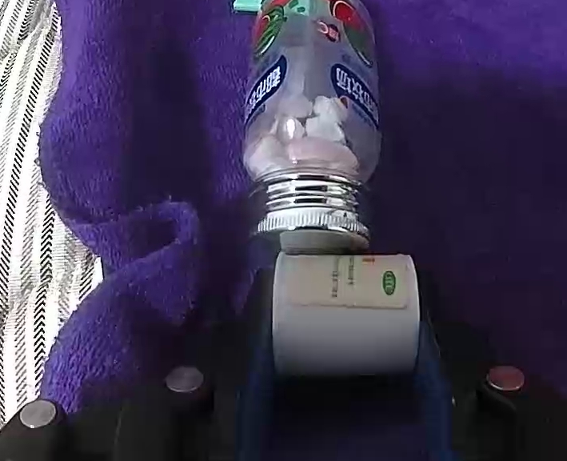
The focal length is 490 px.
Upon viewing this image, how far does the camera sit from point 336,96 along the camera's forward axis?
0.373 feet

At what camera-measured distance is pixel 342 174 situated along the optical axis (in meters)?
0.114

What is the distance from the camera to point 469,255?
0.134m

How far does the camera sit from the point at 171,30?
0.152 meters

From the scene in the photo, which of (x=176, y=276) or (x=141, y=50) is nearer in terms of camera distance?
(x=176, y=276)

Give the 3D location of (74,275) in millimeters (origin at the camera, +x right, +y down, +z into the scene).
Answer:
(-64, 15, 140)

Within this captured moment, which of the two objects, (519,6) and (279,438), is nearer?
(279,438)

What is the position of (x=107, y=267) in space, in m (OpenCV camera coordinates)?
(-0.037, 0.009, 0.100)

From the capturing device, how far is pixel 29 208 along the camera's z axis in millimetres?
147

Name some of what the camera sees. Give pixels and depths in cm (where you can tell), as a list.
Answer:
- towel (510, 102): 15.2 cm
- small white bottle (346, 310): 9.7 cm
- clear candy bottle (314, 86)

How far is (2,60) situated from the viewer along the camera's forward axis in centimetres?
16.8

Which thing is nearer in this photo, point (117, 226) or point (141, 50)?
point (117, 226)

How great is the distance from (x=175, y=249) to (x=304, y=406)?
0.155 feet

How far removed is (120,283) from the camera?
98 millimetres

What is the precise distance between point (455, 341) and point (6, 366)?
0.126m

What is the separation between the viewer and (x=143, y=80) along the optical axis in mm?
130

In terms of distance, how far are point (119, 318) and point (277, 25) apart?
3.32 inches

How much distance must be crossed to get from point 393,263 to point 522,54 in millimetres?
112
